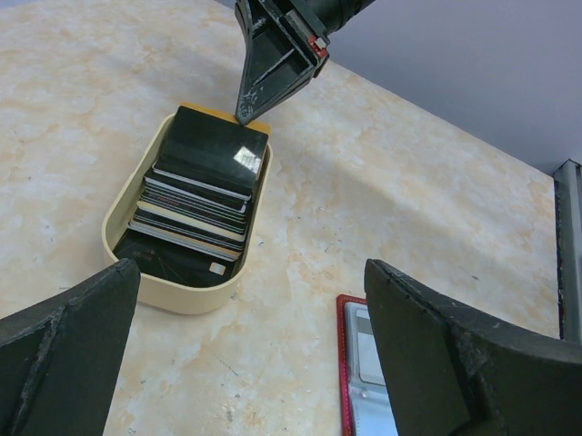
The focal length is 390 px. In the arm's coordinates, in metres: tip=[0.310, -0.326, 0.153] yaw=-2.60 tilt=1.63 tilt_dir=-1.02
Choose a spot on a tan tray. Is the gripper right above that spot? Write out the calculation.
Tan tray: at (174, 297)
Going straight down, the gripper lands at: (205, 396)
Gap right in the picture ≈ -0.028 m
Gap up in the picture ≈ 0.050 m
Picture right, in the arm's axes = (cos(yaw), sin(yaw)) = (cos(-2.60), sin(-2.60)) = (-0.857, -0.516)
Picture up, in the arm's axes = (-sin(yaw), cos(yaw)) = (0.516, -0.857)
Move = gap right × picture right + gap up × picture up = -0.028 × (-0.857, -0.516) + 0.050 × (0.516, -0.857) = (0.050, -0.028) m
Goal = tip + move = (0.310, -0.326) + (0.050, -0.028) = (0.360, -0.354) m
Distance to move = √(0.050² + (-0.028)²) = 0.057 m
Lined up (within 0.02 m)? 0.057 ≥ 0.02, so no
